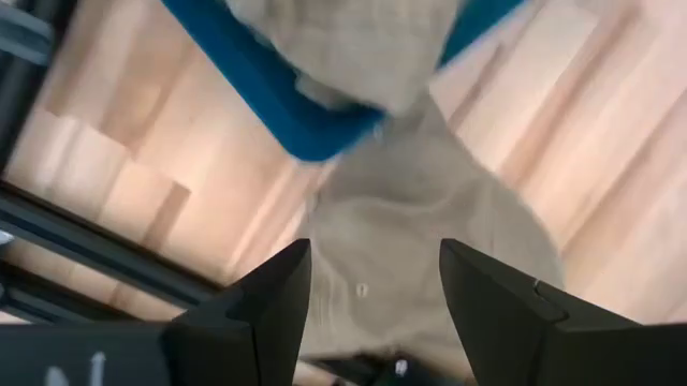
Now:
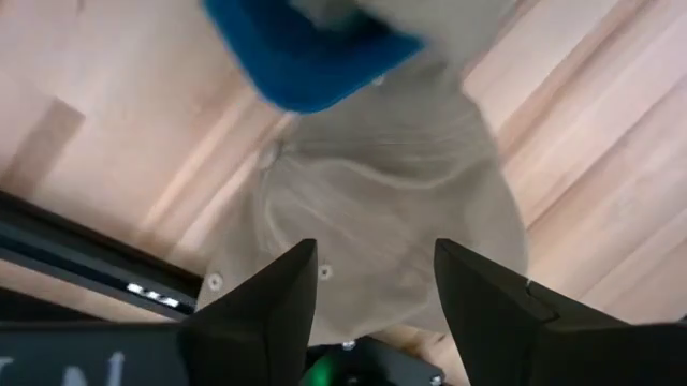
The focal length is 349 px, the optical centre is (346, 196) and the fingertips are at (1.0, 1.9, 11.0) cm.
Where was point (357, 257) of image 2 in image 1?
[386, 276]
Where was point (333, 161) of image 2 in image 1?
[357, 199]
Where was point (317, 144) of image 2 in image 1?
[344, 188]
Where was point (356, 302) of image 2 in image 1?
[388, 316]
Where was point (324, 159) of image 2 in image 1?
[351, 199]
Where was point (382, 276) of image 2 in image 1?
[409, 290]
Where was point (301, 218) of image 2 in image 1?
[338, 246]
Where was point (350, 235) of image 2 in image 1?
[378, 256]
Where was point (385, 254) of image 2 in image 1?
[411, 271]
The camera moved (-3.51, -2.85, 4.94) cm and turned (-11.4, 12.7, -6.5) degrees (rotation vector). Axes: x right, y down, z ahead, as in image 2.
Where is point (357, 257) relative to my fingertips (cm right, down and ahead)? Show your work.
Same point in image 1: (386, 276)
Lens distortion: small
With the camera's turn undone = (386, 276) rotated by (11.4, -12.7, 6.5) degrees = (303, 205)
Disparity in x = 303 - 357 = -54 px
Pixels from centre = 303 - 346 = -43 px
Depth = (focal length · move right - pixels from centre · move ahead) / disparity = (349 · (-3.51) - (-43) · 4.94) / (-54) = (-1224.99 - (-212.42)) / (-54) = -1012.57 / (-54) = 18.8 cm
Right of the camera = (x - centre x) · depth / focal length = (357 - 346) · 18.8 / 349 = 0.6 cm
Down from the camera = (y - centre y) · depth / focal length = (257 - 196) · 18.8 / 349 = 3.3 cm
Offset = (right, down, depth) - fingertips = (0.6, 3.3, 18.8) - (1.0, 1.9, 11.0) = (-0.4, 1.4, 7.8) cm
Would closing now pinch that exact spot? no
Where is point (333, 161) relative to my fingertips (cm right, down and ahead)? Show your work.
Same point in image 1: (357, 199)
Lens distortion: small
With the camera's turn undone = (357, 199) rotated by (11.4, -12.7, 6.5) degrees = (282, 125)
Disparity in x = 282 - 333 = -51 px
Pixels from centre = 282 - 346 = -64 px
Depth = (focal length · move right - pixels from centre · move ahead) / disparity = (349 · (-3.51) - (-64) · 4.94) / (-51) = (-1224.99 - (-316.16)) / (-51) = -908.83 / (-51) = 17.8 cm
Right of the camera = (x - centre x) · depth / focal length = (333 - 346) · 17.8 / 349 = -0.7 cm
Down from the camera = (y - centre y) · depth / focal length = (161 - 196) · 17.8 / 349 = -1.8 cm
Offset = (right, down, depth) - fingertips = (-0.7, -1.8, 17.8) - (1.0, 1.9, 11.0) = (-1.7, -3.7, 6.8) cm
Would closing now pinch that exact spot? no
